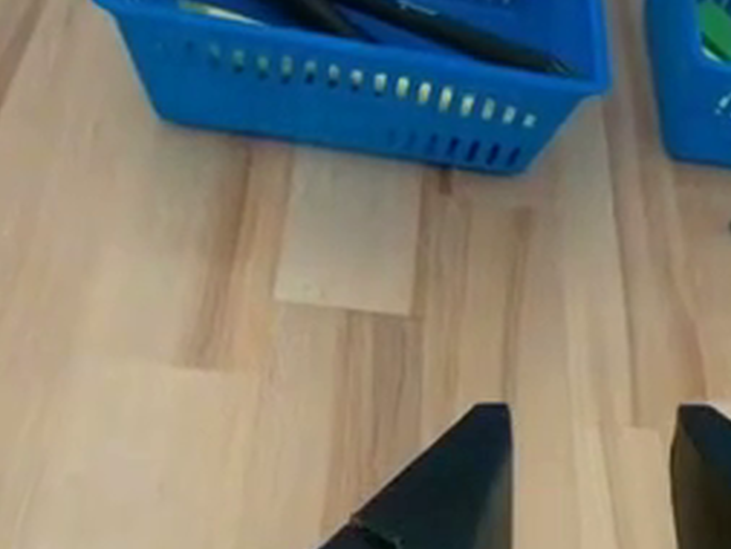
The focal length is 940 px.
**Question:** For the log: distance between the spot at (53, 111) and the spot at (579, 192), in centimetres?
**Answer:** Estimated: 17.8cm.

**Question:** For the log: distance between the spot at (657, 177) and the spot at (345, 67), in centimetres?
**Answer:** Estimated: 13.0cm.

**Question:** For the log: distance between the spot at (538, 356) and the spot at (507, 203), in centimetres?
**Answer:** Estimated: 6.1cm.

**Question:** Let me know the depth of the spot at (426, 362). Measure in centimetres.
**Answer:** It's about 28.3cm away.

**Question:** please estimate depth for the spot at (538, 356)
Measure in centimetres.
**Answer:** About 28.9cm from the camera.

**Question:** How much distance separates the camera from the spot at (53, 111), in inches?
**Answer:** Around 12.7in.

